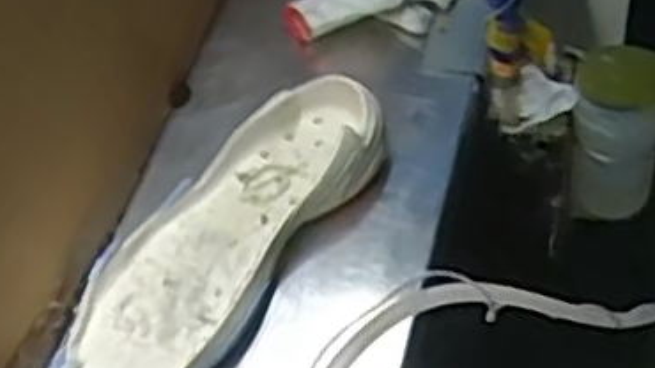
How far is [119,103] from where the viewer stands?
76.6 cm

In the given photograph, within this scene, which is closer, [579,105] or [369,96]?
[369,96]

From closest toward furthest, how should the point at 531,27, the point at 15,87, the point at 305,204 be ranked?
the point at 15,87, the point at 305,204, the point at 531,27

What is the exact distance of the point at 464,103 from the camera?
32.22 inches

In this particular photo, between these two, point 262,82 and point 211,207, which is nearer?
point 211,207

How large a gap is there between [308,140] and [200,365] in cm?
19.0

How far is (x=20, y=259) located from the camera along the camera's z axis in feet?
2.164

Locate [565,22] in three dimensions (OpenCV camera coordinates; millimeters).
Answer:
(273, -186, 1270)

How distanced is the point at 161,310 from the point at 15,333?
0.087m

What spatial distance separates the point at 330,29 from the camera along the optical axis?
2.835ft

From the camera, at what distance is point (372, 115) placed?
30.09 inches

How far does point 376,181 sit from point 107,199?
18.3 centimetres

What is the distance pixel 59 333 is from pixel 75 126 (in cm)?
13.1

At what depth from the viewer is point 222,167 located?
2.488 feet

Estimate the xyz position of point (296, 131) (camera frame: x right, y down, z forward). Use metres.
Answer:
(-0.021, -0.036, 0.777)

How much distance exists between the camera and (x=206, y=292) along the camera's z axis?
69.9 centimetres

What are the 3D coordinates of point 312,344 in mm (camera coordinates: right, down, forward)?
(-9, 100, 692)

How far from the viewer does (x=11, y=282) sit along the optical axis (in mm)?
653

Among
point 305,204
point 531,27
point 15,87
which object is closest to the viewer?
point 15,87

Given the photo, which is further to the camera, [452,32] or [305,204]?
[452,32]

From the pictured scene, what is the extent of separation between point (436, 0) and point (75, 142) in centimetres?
31.9

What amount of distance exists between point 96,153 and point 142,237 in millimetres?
65

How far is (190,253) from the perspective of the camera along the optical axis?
0.723m
